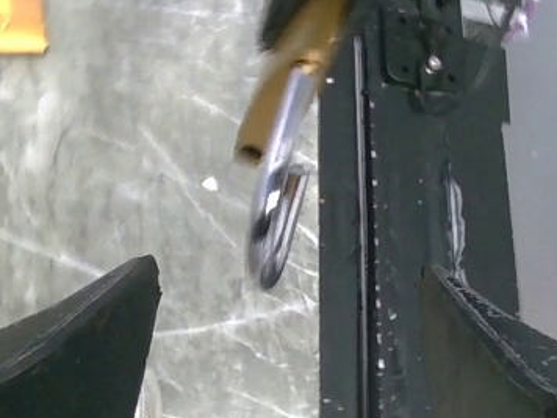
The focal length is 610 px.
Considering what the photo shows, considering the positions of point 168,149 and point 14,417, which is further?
point 168,149

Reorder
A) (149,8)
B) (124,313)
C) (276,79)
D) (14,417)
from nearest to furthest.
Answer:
(14,417), (124,313), (276,79), (149,8)

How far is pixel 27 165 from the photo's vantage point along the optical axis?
35.1 centimetres

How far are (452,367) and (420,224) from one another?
323 mm

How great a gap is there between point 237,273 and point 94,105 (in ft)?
0.432

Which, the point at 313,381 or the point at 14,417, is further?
the point at 313,381

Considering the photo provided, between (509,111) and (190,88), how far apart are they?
0.823 ft

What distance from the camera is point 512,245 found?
445mm

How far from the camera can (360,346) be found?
0.395 m

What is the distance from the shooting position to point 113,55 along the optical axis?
1.253 feet

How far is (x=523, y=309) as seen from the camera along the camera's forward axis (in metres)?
0.435

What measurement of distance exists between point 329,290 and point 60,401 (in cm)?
31.1

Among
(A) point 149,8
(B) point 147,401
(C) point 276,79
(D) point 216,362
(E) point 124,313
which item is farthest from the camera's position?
(A) point 149,8

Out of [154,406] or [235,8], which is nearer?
[154,406]

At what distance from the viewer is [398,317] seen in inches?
15.93

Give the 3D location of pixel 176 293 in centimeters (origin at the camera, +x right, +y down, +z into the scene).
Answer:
(-5.9, 4.9, 36.1)

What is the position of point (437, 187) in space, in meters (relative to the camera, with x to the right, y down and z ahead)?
(0.114, -0.016, 0.436)

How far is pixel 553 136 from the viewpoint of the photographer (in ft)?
1.584

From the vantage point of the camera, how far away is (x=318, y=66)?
0.600 ft

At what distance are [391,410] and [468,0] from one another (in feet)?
1.053

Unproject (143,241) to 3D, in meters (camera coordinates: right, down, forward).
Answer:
(-0.078, 0.019, 0.362)

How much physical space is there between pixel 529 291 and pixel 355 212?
146 mm

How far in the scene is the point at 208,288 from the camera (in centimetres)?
36.8
